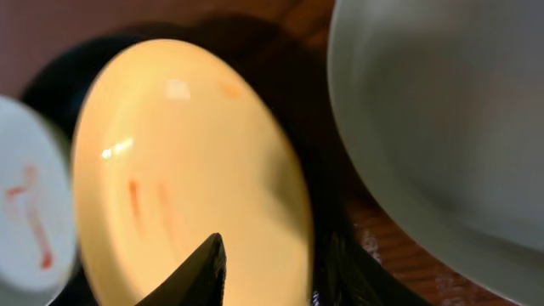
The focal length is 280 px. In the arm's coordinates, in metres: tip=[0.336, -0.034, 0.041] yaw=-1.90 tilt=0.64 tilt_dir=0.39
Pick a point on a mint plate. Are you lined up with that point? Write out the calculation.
Mint plate: at (441, 119)
Going straight down, the gripper lands at: (313, 223)
Gap right in the image ~ 0.056 m
Gap up in the image ~ 0.050 m
Image right, in the arm's axes = (cos(yaw), sin(yaw)) = (cos(-1.90), sin(-1.90)) = (-0.323, -0.946)
Image up, in the arm's axes = (-sin(yaw), cos(yaw)) = (0.946, -0.323)
Move = gap right * image right + gap up * image up = 0.056 * (-0.323, -0.946) + 0.050 * (0.946, -0.323) = (0.029, -0.069) m
New position = tip + move = (0.336, -0.034) + (0.029, -0.069) = (0.365, -0.103) m
Distance to move = sqrt(0.029**2 + (-0.069)**2) = 0.075 m
Lined up (within 0.02 m)? 0.075 >= 0.02, so no
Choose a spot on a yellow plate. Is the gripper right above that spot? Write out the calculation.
Yellow plate: at (187, 161)
Going straight down, the gripper lands at: (313, 223)
Gap right in the image ~ -0.076 m
Gap up in the image ~ 0.030 m
Image right, in the arm's axes = (cos(yaw), sin(yaw)) = (cos(-1.90), sin(-1.90)) = (-0.323, -0.946)
Image up, in the arm's axes = (-sin(yaw), cos(yaw)) = (0.946, -0.323)
Move = gap right * image right + gap up * image up = -0.076 * (-0.323, -0.946) + 0.030 * (0.946, -0.323) = (0.053, 0.062) m
New position = tip + move = (0.336, -0.034) + (0.053, 0.062) = (0.389, 0.028) m
Distance to move = sqrt(0.053**2 + 0.062**2) = 0.082 m
Lined up (within 0.02 m)? 0.082 >= 0.02, so no
